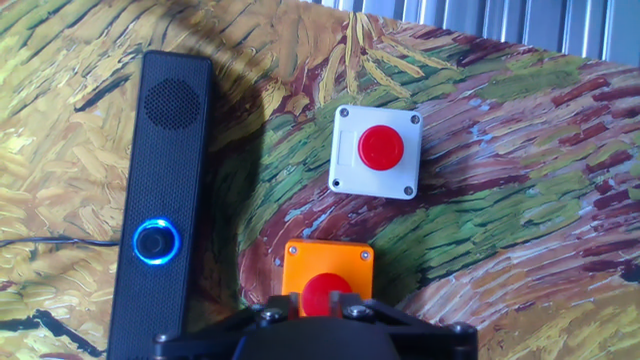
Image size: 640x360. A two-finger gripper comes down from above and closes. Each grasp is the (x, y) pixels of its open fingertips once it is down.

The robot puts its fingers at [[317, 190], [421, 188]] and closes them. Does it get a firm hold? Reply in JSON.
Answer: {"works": true}

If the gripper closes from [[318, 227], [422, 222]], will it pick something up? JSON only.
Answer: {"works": false, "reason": "misses"}

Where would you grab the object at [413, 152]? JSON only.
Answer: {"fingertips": [[320, 149], [424, 160]]}

